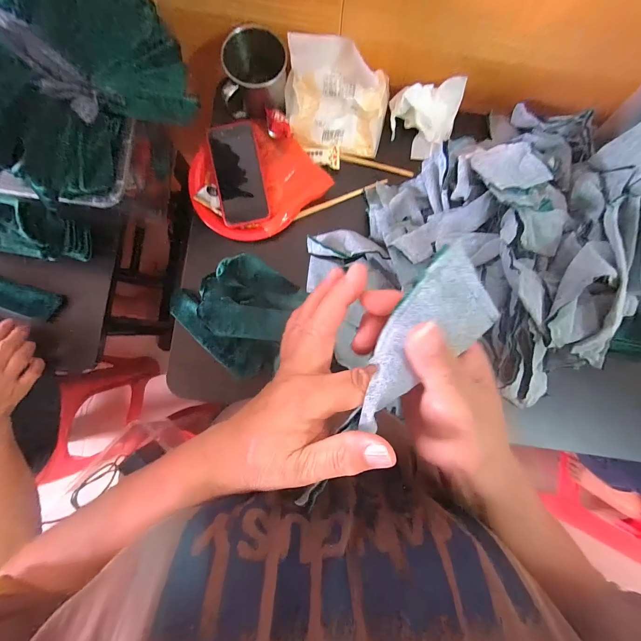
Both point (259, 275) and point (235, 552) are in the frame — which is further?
point (259, 275)

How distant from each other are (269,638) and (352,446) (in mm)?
90

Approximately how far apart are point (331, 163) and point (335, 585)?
47.4cm

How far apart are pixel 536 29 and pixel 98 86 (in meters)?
0.540

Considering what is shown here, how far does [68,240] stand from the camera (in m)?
0.412

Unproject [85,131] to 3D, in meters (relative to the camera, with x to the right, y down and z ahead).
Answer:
(-0.216, -0.173, 0.283)

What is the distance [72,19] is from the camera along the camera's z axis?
247 millimetres

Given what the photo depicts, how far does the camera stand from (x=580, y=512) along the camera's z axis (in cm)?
108.7

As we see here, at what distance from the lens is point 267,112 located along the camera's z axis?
428 mm

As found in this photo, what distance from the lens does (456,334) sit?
0.176m

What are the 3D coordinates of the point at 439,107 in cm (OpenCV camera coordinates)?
(17.5, -31.3, 45.3)

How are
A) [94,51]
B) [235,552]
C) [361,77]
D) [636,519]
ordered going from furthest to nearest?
[636,519] > [361,77] > [94,51] > [235,552]

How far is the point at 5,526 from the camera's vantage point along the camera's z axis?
16.32 inches

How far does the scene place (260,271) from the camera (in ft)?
1.417

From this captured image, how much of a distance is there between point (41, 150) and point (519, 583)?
47.5 centimetres

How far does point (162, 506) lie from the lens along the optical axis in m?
0.201

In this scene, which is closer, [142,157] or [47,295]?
[47,295]

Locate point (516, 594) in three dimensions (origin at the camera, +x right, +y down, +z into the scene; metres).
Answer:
(0.105, 0.146, 0.165)

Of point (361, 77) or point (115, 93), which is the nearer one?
point (115, 93)

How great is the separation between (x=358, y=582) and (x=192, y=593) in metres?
0.085

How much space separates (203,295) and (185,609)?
0.339 m

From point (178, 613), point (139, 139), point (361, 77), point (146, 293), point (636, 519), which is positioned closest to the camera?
point (178, 613)

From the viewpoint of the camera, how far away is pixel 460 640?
0.148 metres
